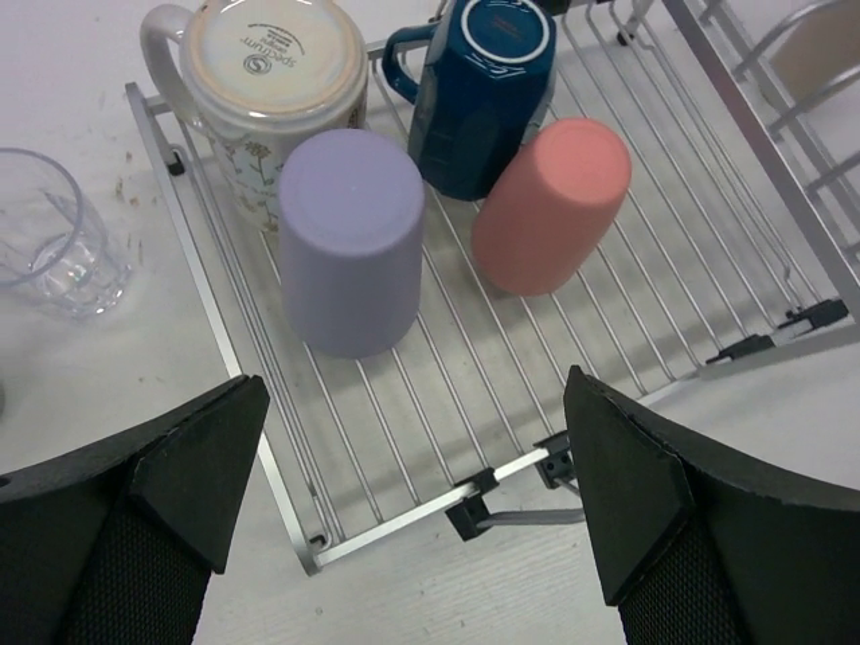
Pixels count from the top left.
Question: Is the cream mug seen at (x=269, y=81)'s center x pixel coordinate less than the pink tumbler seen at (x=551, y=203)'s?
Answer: yes

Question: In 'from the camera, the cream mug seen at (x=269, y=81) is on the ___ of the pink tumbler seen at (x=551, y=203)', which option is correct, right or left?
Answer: left

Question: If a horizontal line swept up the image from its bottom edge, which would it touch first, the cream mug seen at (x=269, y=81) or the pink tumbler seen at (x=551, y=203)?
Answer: the pink tumbler

